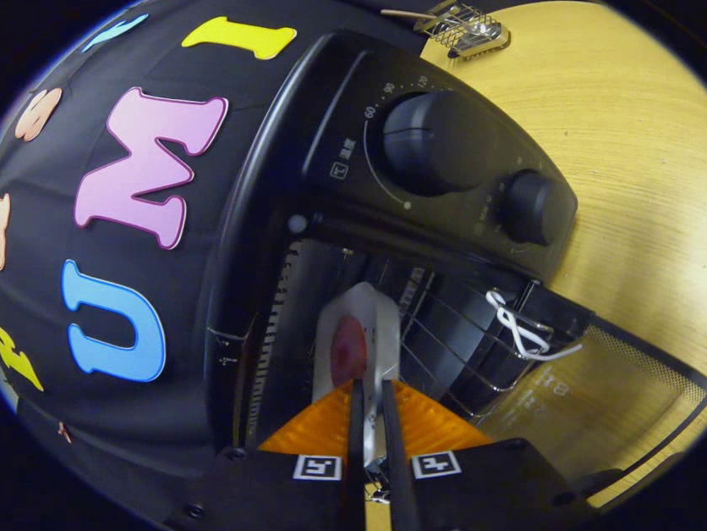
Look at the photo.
The toaster oven at 331,163 is at a depth of 68 mm.
The smaller knob at 529,207 has a depth from the camera of 95 mm.
From the lens, the point at 441,425 is about 85 mm away.
